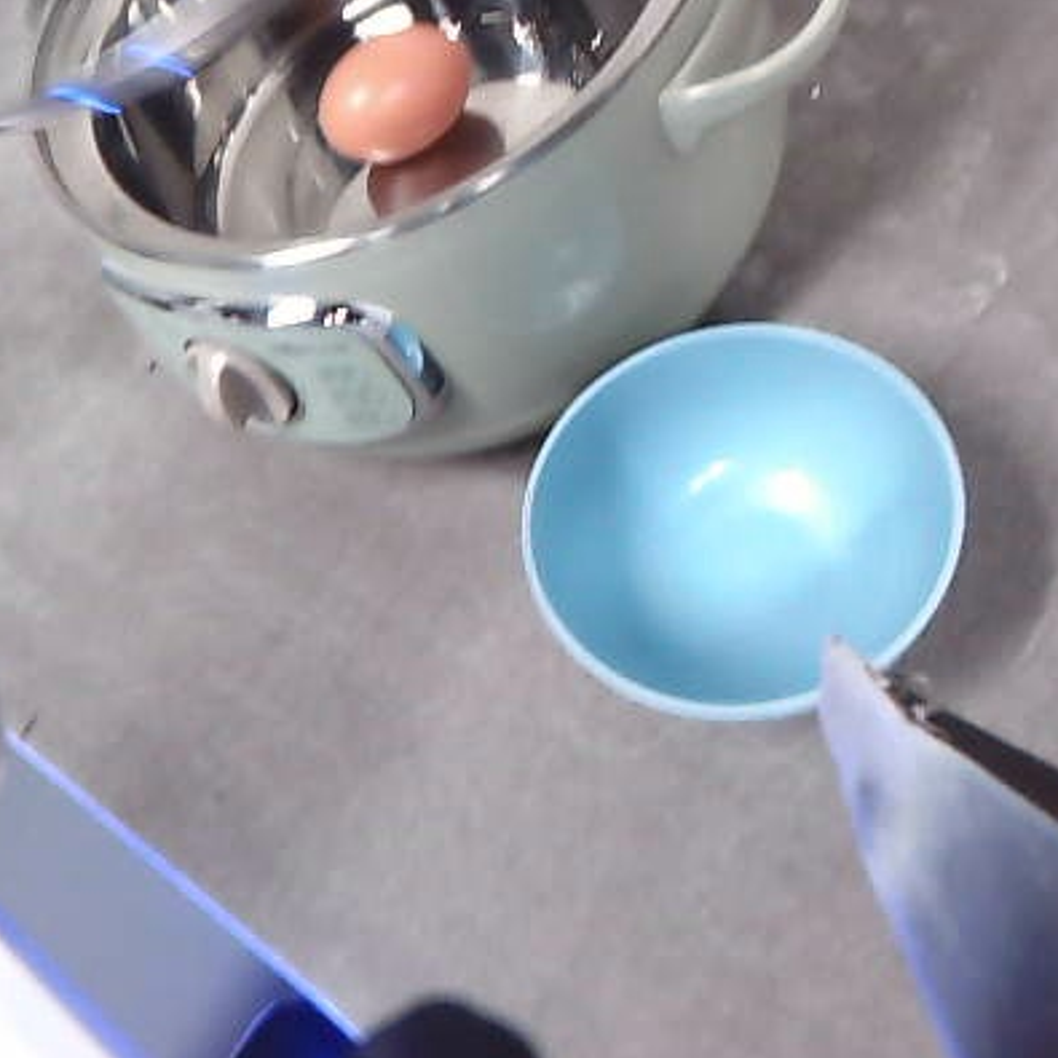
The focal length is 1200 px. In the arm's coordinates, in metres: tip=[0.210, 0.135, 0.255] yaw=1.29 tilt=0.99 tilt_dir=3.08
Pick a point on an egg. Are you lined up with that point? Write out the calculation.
Egg: at (392, 92)
Spot straight below the gripper: (699, 1026)
Error right in the image ≈ -0.059 m
Error up in the image ≈ 0.288 m
Image right, in the arm's axes = (cos(yaw), sin(yaw)) = (cos(1.29), sin(1.29)) = (0.277, 0.961)
Image up, in the arm's axes = (-sin(yaw), cos(yaw)) = (-0.961, 0.277)
Move = error right × image right + error up × image up = -0.059 × (0.277, 0.961) + 0.288 × (-0.961, 0.277) = (-0.293, 0.023) m
Goal = tip + move = (0.210, 0.135) + (-0.293, 0.023) = (-0.083, 0.158) m
Distance to move = √((-0.293)² + 0.023²) = 0.294 m
Lined up (within 0.02 m)? 0.294 ≥ 0.02, so no
